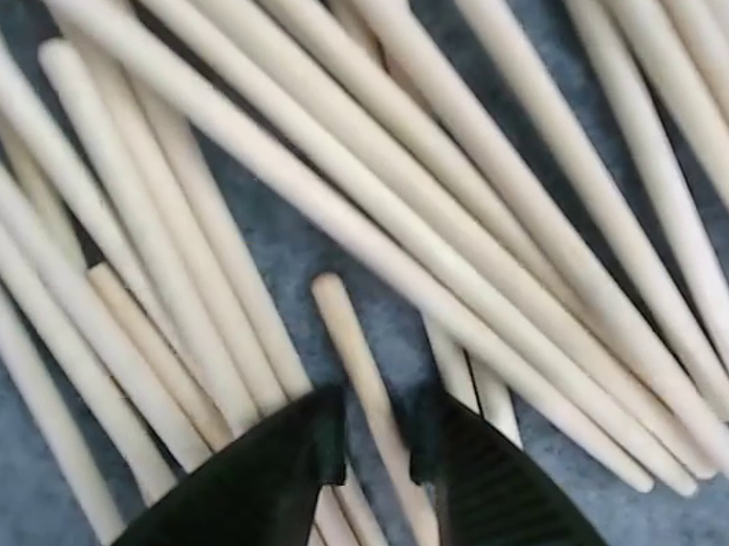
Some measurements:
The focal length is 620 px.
**Depth to the spot at pixel <707, 505>, please.
a: 0.014 m
b: 0.064 m
c: 0.030 m
d: 0.139 m**
d

**Does the spot at pixel <685, 162> sit beyond the 0.055 m mark from the camera?
a: Yes
b: No**
a

**Camera distance of the spot at pixel <512, 490>?
a: 0.045 m
b: 0.095 m
c: 0.199 m
d: 0.418 m**
b

**Does the spot at pixel <147, 391> fall at a range of less than 0.26 m from the camera?
a: Yes
b: No**
a

**does the spot at pixel <35, 414> exceed 0.21 m in distance from the camera
a: No
b: Yes**
a

**Please report the distance between the lens and the spot at pixel <320, 358>.
a: 0.127 m
b: 0.058 m**
a

